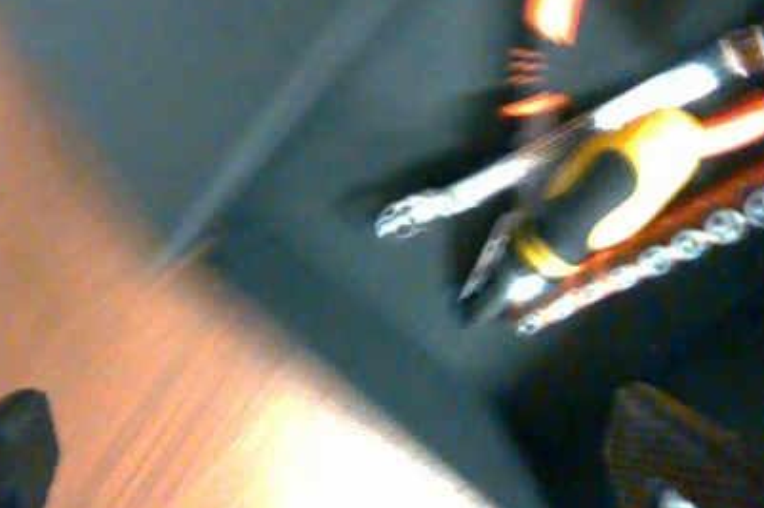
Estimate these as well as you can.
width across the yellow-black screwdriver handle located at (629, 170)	3 cm
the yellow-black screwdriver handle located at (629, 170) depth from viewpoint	20 cm
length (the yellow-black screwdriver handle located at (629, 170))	7 cm
